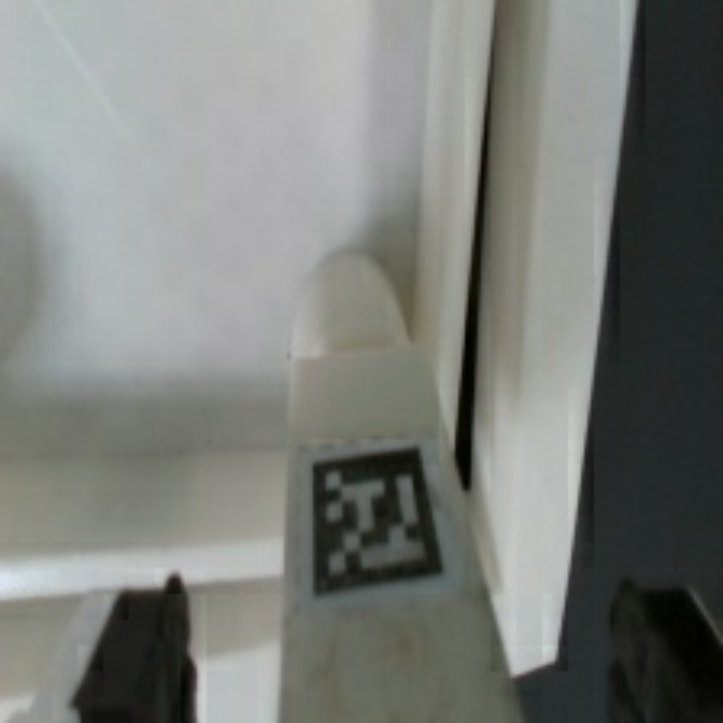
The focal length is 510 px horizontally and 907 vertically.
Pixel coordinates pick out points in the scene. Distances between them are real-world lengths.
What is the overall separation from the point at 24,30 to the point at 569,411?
140 millimetres

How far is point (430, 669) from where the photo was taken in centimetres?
6.8

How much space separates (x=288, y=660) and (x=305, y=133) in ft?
0.27

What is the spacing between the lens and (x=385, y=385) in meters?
0.10

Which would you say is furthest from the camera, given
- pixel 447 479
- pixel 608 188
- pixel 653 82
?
pixel 653 82

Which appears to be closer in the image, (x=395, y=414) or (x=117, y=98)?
(x=395, y=414)

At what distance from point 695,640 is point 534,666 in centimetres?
8.6

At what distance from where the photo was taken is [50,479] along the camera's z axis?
13.6 centimetres

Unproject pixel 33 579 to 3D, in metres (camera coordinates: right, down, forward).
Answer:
(-0.078, 0.030, 0.120)

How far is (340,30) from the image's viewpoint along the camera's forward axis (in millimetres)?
125

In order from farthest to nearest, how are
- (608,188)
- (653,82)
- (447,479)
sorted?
(653,82) → (608,188) → (447,479)

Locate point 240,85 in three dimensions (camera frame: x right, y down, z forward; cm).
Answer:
(-3.1, -3.7, 12.4)

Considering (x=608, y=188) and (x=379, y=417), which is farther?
(x=608, y=188)

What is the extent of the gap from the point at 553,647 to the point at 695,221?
8.5 cm

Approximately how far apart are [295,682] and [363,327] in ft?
0.20

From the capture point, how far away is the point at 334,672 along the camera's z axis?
0.222 feet

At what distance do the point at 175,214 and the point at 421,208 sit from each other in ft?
0.21

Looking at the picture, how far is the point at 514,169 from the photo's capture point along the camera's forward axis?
0.391ft

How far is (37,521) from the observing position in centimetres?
12.7

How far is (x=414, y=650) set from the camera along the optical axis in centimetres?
6.9

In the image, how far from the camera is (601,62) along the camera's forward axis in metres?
0.11

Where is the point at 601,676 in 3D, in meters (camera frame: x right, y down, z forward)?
(0.092, 0.070, 0.200)

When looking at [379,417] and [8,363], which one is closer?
[379,417]
